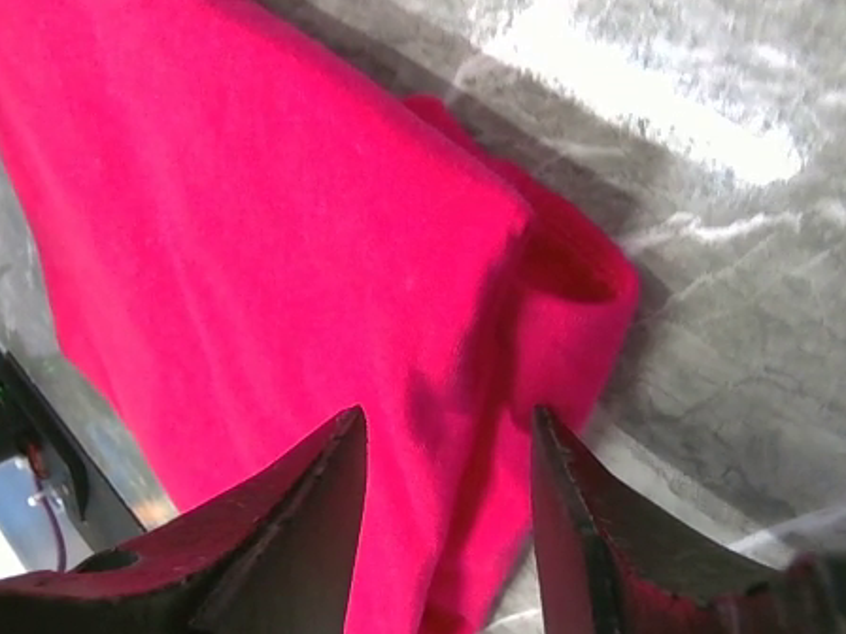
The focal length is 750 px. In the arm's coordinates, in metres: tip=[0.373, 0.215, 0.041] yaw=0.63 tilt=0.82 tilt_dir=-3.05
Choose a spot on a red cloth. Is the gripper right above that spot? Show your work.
Red cloth: pixel (278, 246)
Going straight down, the gripper lands at: (471, 412)
Error right in the picture ≈ -0.059 m
Error up in the picture ≈ 0.022 m
Picture right, in the arm's axes = (cos(yaw), sin(yaw)) = (cos(0.63), sin(0.63)) = (0.808, 0.589)
Picture up, in the arm's axes = (-sin(yaw), cos(yaw)) = (-0.589, 0.808)
Move = error right × picture right + error up × picture up = -0.059 × (0.808, 0.589) + 0.022 × (-0.589, 0.808) = (-0.061, -0.017) m
New position = tip + move = (0.373, 0.215) + (-0.061, -0.017) = (0.312, 0.198) m
Distance to move = √((-0.061)² + (-0.017)²) = 0.063 m
Lined up (within 0.02 m)? 0.063 ≥ 0.02, so no
